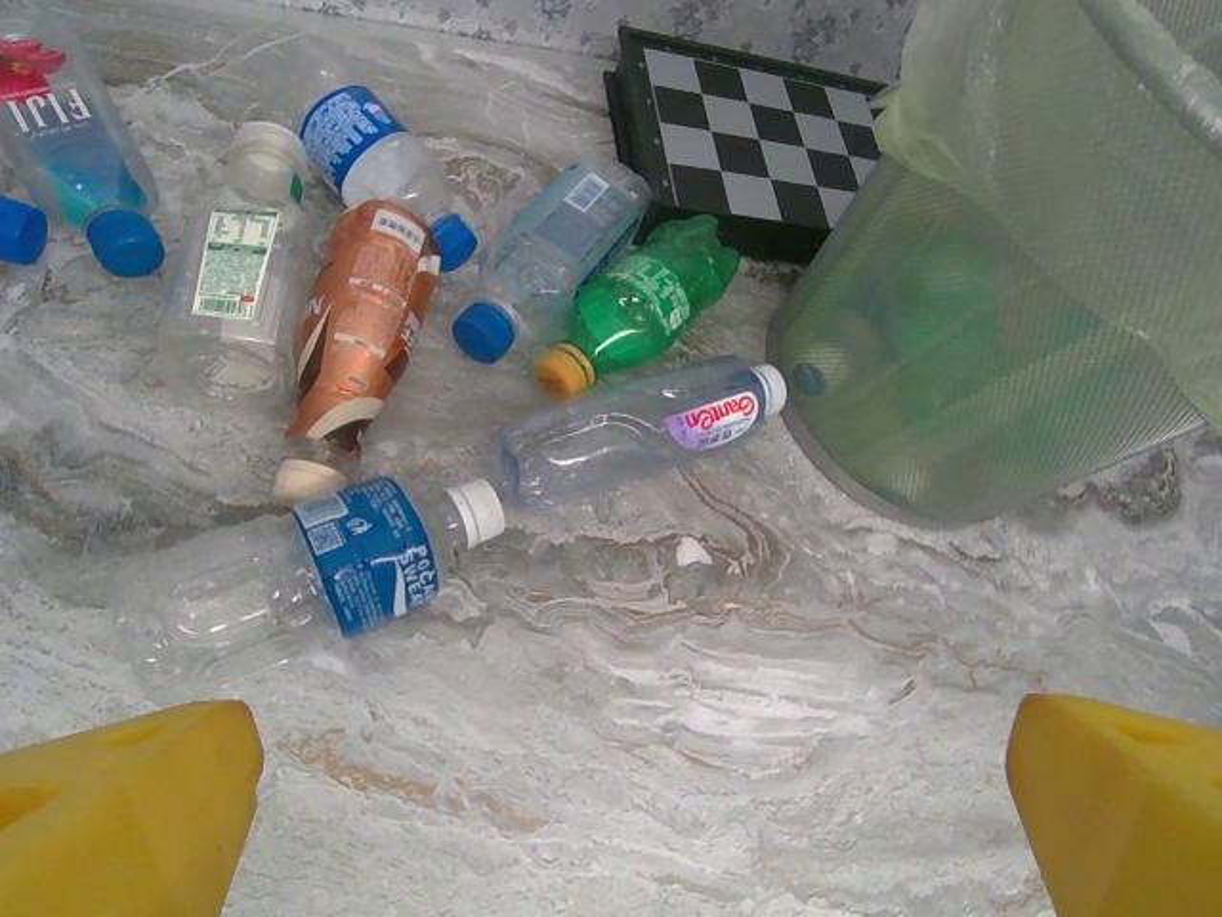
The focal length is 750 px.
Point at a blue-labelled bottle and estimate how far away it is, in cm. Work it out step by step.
Pixel: (579, 224)
Opposite edges: (506, 231), (580, 285)
Apparent span = sqrt((580 - 506)**2 + (285 - 231)**2) = 92 px
Actual span ~ 5.2 cm
Depth = focal length * actual span / apparent span = 750 * 5.2 / 92 = 42.4 cm
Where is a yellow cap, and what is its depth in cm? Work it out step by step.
Pixel: (566, 373)
Opposite edges: (544, 390), (585, 355)
Apparent span = sqrt((585 - 544)**2 + (390 - 355)**2) = 54 px
Actual span ~ 3.0 cm
Depth = focal length * actual span / apparent span = 750 * 3.0 / 54 = 41.7 cm
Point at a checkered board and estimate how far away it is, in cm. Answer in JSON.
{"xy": [753, 142], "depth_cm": 55.6}
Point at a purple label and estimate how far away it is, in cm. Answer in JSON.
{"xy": [715, 425], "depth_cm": 41.9}
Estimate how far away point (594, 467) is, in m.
0.39
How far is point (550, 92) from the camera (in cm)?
57.3
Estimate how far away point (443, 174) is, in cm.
44.7
